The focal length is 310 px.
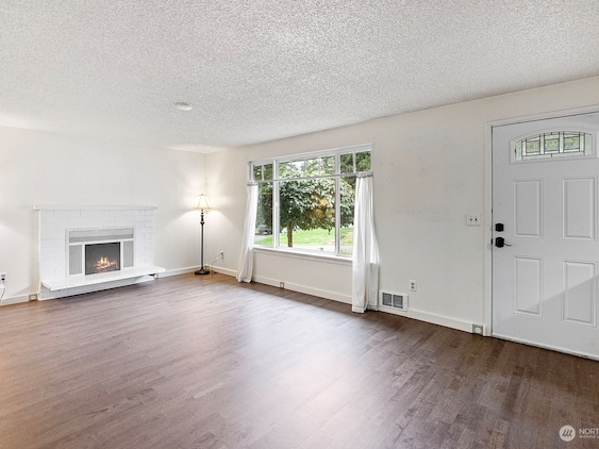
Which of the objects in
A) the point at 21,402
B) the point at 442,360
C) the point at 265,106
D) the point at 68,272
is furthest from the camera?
the point at 68,272

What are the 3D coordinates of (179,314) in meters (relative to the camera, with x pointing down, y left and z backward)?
(1.13, 1.52, -3.95)

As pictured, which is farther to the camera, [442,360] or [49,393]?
[442,360]

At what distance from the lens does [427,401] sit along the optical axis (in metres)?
2.17

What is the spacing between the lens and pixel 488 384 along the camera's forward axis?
7.82 feet

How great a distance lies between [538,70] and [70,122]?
5.22m

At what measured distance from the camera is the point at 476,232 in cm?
335

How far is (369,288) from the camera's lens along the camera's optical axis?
163 inches

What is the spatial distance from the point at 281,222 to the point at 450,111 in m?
3.12

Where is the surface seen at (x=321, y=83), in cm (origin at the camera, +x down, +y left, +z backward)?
(-131, -21, -292)

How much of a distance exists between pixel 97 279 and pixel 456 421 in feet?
16.6

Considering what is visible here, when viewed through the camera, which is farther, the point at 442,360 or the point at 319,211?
the point at 319,211

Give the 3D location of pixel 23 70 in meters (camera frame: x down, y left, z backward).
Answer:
(-1.26, 2.26, -2.57)

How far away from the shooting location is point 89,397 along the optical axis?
2.20 metres

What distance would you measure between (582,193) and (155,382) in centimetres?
394

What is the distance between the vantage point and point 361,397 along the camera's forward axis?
87.6 inches

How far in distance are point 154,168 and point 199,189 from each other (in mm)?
976

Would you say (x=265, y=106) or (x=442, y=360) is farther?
(x=265, y=106)

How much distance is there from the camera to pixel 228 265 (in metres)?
6.29

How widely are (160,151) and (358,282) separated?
173 inches

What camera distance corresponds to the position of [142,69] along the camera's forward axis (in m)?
2.58

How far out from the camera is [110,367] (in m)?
2.62

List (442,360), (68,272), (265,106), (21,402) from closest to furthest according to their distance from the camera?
(21,402)
(442,360)
(265,106)
(68,272)
